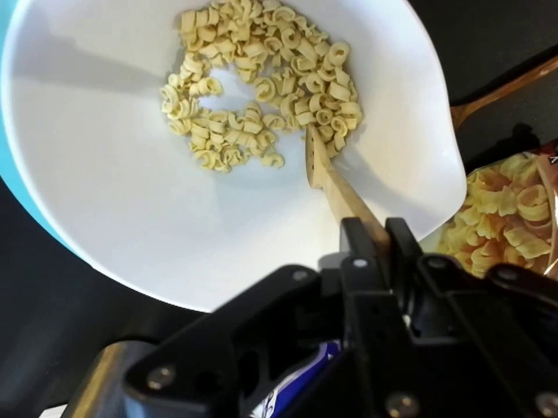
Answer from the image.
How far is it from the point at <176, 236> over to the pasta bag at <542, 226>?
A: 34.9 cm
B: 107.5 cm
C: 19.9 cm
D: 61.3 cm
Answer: A: 34.9 cm
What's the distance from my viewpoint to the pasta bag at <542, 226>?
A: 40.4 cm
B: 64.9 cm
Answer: A: 40.4 cm
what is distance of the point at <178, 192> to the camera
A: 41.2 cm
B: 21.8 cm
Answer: A: 41.2 cm
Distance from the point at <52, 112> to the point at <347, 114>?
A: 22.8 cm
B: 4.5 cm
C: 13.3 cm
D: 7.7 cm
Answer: A: 22.8 cm
